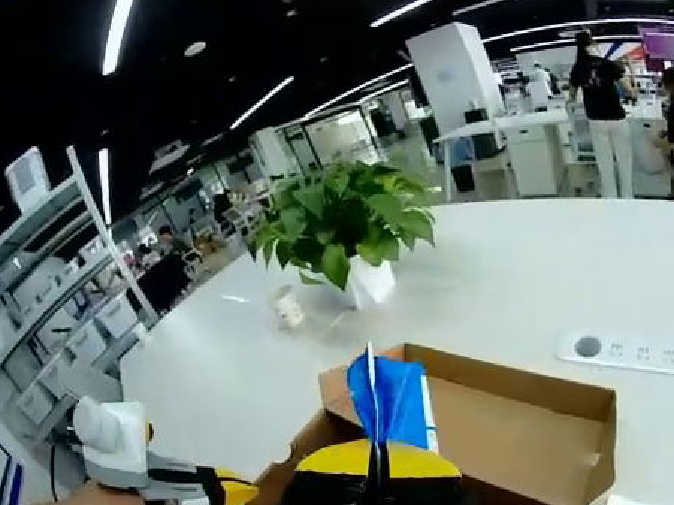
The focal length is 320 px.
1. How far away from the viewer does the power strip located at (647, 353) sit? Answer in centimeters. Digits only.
25.0
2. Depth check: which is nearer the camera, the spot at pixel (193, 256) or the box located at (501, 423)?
box located at (501, 423)
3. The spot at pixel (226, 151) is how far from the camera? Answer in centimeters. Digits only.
618.1
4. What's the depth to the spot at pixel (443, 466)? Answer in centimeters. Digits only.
7.6
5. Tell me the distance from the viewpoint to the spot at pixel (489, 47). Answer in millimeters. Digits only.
4627
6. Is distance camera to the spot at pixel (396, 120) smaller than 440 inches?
Yes.
